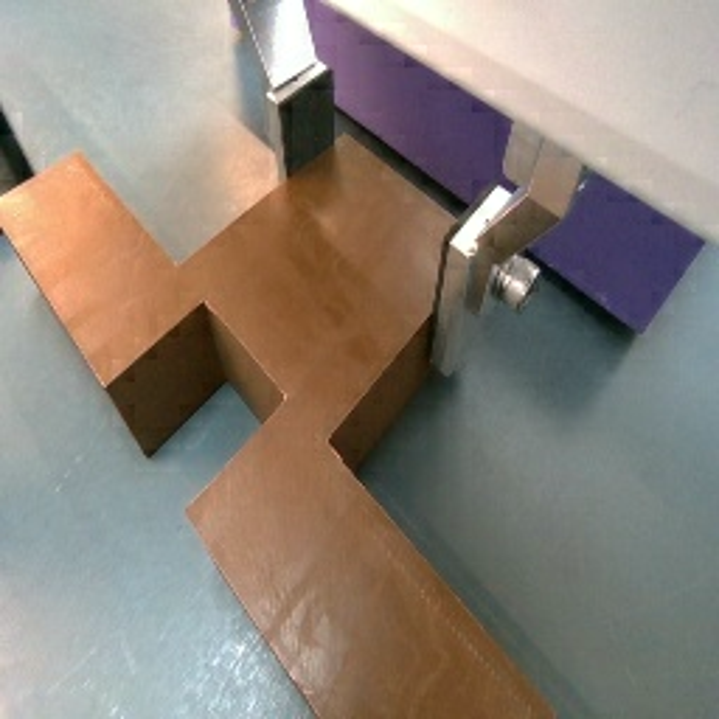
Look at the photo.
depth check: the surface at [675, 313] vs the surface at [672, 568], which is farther My answer is the surface at [675, 313].
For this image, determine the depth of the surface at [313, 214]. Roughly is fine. 14 cm, roughly.
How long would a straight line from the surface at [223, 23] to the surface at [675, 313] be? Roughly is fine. My estimate is 25 cm.
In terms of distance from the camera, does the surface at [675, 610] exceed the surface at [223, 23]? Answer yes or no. no
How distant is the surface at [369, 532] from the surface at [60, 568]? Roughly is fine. The distance is about 9 cm.
